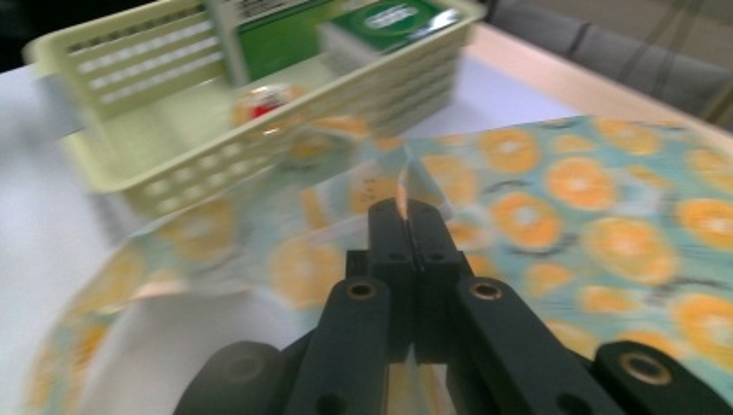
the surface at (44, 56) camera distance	27.6cm.
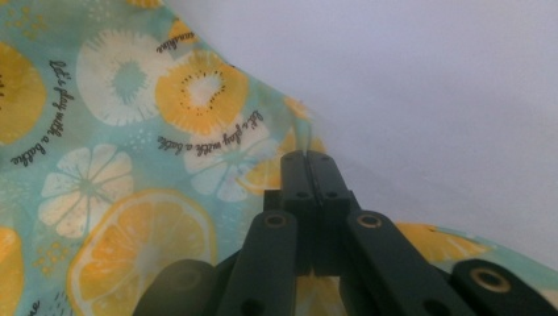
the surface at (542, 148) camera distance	11.3cm.
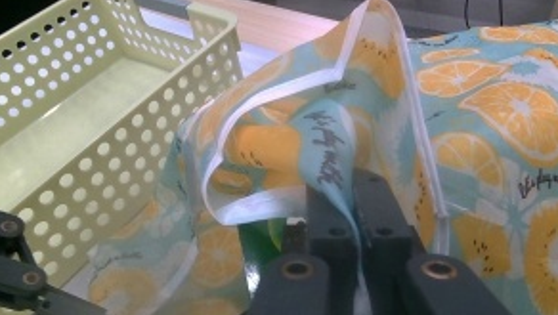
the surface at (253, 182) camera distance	13.6cm.
